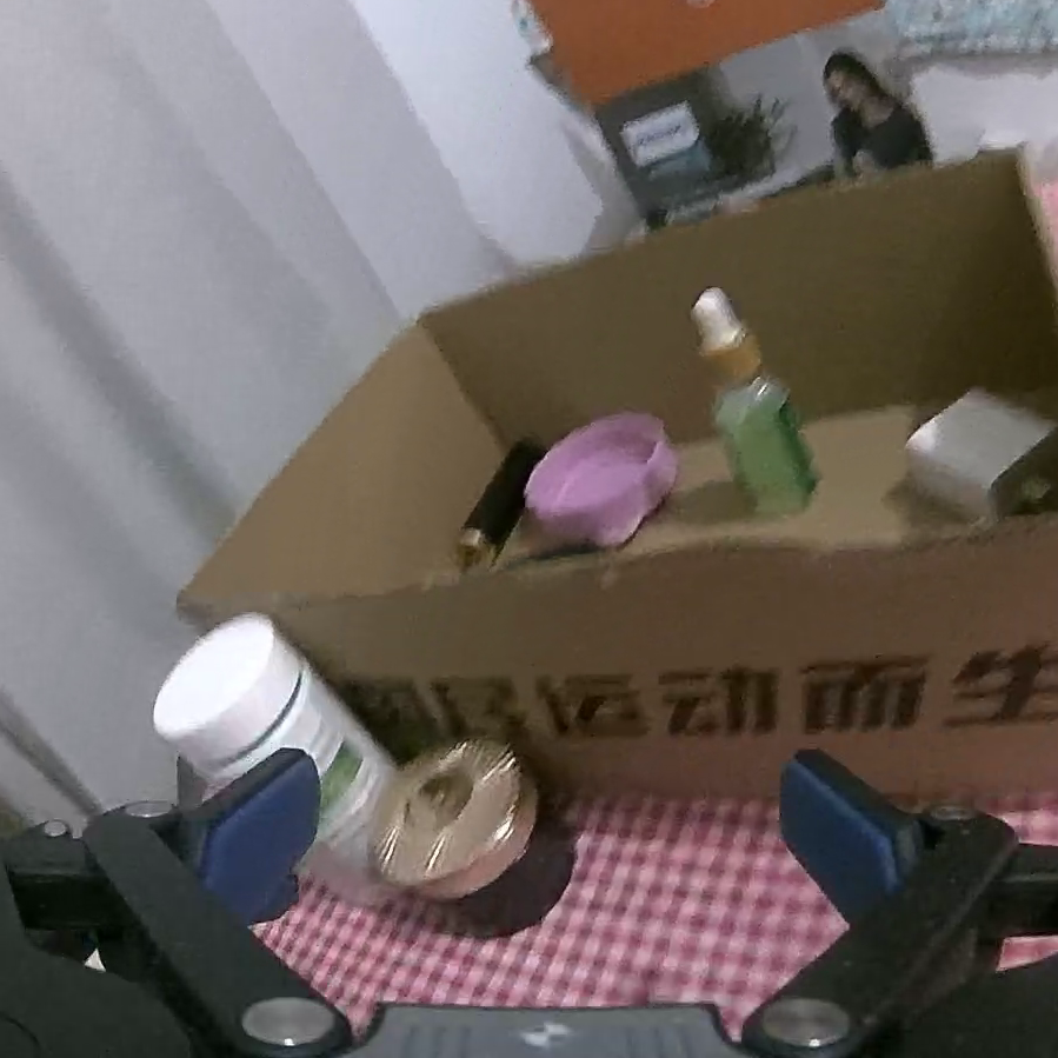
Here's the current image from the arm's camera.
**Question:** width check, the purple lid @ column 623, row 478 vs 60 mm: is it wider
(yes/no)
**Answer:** Yes.

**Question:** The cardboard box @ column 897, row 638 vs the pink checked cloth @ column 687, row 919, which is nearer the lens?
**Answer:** The cardboard box.

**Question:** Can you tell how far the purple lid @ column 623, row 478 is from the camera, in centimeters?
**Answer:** 45.4 cm.

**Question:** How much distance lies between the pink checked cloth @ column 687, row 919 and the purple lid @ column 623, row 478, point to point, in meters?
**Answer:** 0.251 m.

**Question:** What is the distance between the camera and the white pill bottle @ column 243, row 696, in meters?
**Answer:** 0.264 m.

